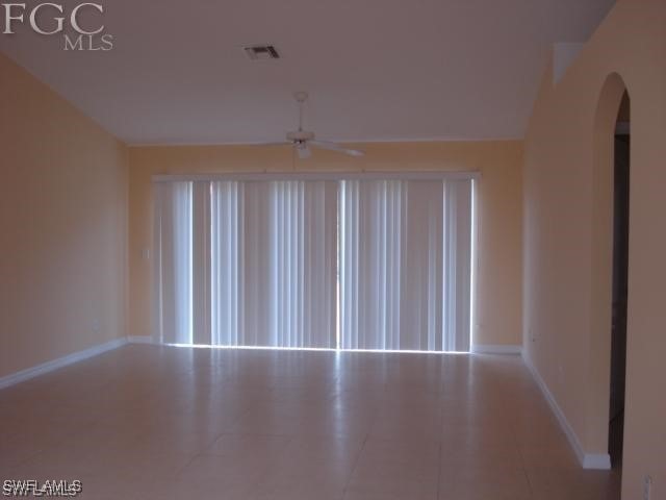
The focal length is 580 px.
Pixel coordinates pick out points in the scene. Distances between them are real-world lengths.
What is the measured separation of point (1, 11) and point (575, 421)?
542 centimetres

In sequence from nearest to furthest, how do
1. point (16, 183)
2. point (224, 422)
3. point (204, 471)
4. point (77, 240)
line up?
point (204, 471)
point (224, 422)
point (16, 183)
point (77, 240)

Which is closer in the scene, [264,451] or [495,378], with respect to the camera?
[264,451]

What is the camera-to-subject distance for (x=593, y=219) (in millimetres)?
3467

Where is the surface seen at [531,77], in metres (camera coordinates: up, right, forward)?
(1.65, 1.90, 5.54)

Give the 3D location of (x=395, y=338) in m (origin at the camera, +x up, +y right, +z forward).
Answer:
(-1.12, 0.80, 7.34)

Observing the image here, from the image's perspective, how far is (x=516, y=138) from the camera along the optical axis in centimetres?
717

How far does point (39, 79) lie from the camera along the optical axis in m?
5.89

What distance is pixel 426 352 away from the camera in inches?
286

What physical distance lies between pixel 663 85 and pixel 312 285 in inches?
219

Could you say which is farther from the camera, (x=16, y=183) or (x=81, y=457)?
(x=16, y=183)

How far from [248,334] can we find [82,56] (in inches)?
152

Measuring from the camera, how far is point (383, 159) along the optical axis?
292 inches

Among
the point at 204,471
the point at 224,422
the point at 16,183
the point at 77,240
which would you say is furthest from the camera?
the point at 77,240

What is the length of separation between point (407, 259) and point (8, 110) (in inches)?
182

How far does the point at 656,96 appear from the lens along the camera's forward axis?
233cm

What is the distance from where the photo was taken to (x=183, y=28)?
476cm

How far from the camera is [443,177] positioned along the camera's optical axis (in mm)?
7188

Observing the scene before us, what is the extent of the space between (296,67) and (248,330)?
3.64 metres

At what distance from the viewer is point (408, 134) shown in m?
7.17

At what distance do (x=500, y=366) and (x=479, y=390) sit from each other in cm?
117

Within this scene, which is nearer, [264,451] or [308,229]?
[264,451]

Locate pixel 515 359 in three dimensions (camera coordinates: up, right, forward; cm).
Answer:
(-131, 219, 693)
